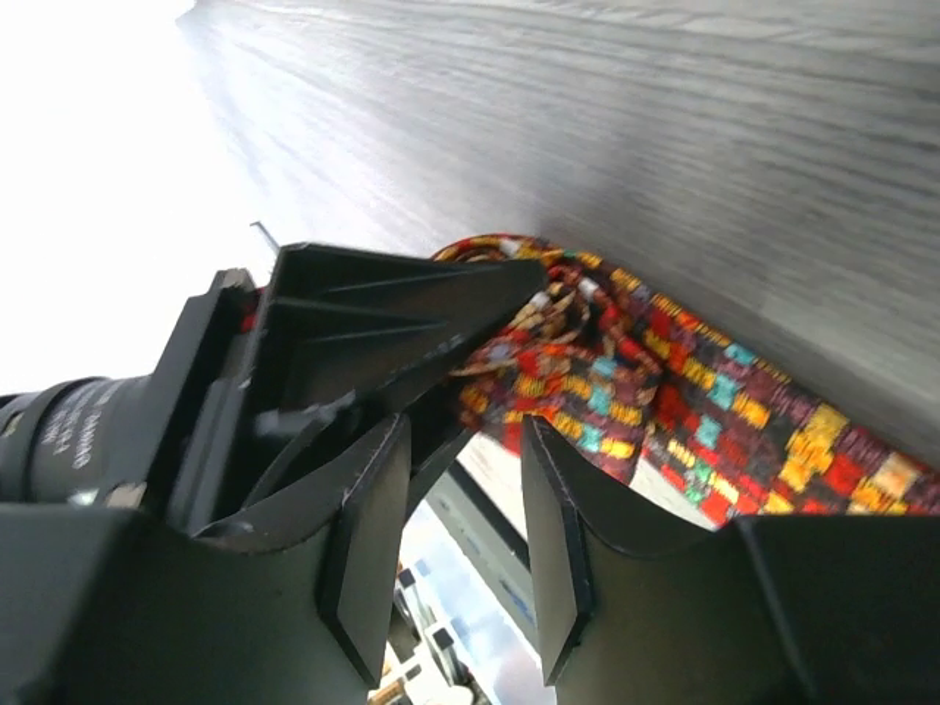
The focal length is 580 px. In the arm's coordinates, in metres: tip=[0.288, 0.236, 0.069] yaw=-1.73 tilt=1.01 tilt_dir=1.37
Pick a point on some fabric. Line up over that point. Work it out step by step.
Fabric: at (605, 359)
Spot straight below the gripper: (550, 375)
Gap right in the picture ≈ 0.008 m
Gap up in the picture ≈ 0.008 m
Picture right, in the arm's axes = (cos(yaw), sin(yaw)) = (cos(-1.73), sin(-1.73)) = (-0.159, -0.987)
Picture up, in the arm's axes = (-sin(yaw), cos(yaw)) = (0.987, -0.159)
Move = gap right × picture right + gap up × picture up = 0.008 × (-0.159, -0.987) + 0.008 × (0.987, -0.159) = (0.007, -0.009) m
New position = tip + move = (0.288, 0.236) + (0.007, -0.009) = (0.295, 0.227) m
Distance to move = √(0.007² + (-0.009)²) = 0.011 m
Lined up before moving (within 0.02 m)? 0.011 < 0.02, so yes
